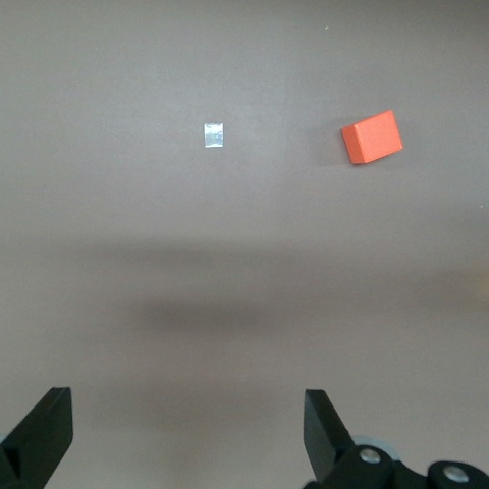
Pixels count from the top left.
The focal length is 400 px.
Operator check: the red block located at (372, 138) left or right of TCP? Reply in plain English.
In the photo, the red block located at (372, 138) is found to the right of the gripper.

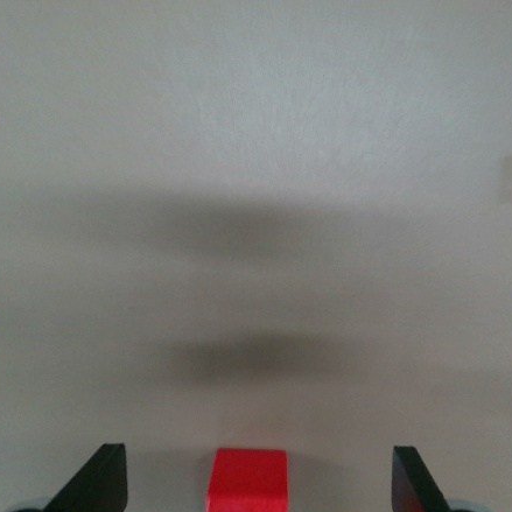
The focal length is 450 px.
Operator check: the red block located at (247, 489) left or right of TCP? Reply in plain English.
In the photo, the red block located at (247, 489) is found to the left of the gripper.

